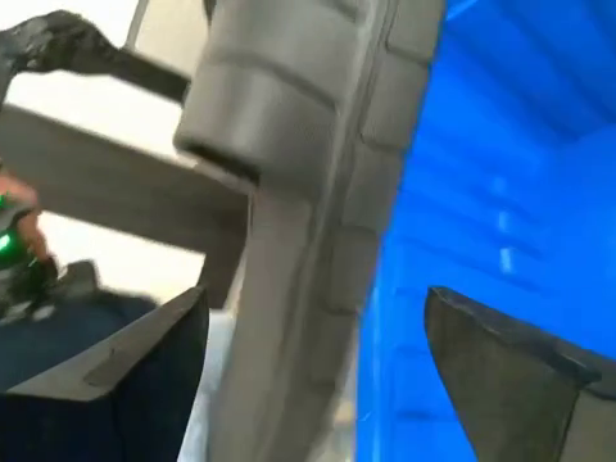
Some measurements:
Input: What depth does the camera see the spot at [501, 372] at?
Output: 7.7 cm.
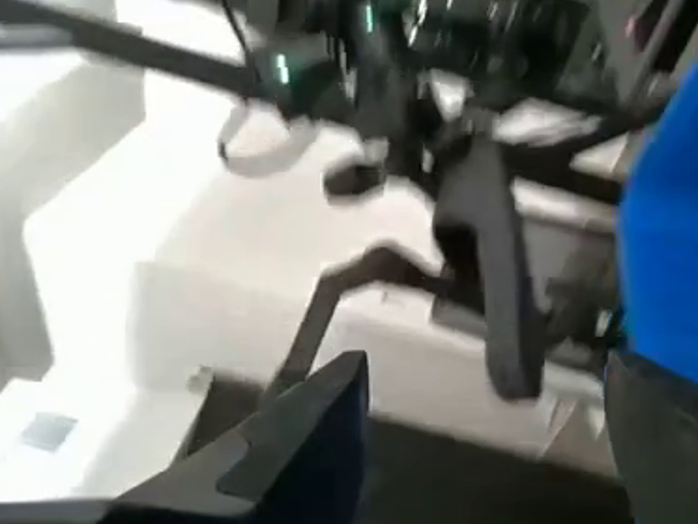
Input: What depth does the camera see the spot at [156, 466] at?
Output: 339.9 cm.
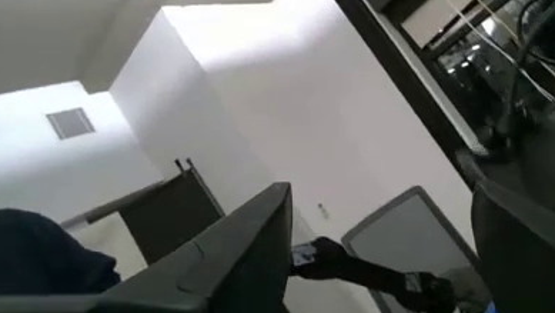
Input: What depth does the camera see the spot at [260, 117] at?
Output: 343.3 cm.
